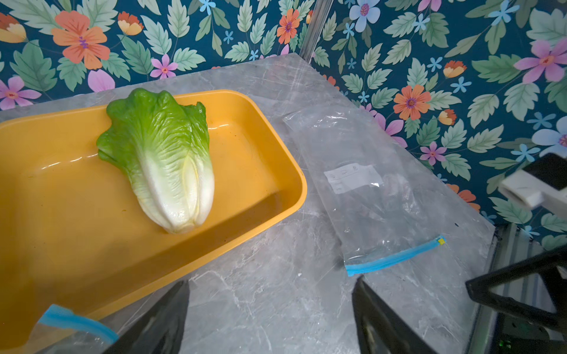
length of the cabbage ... 167mm
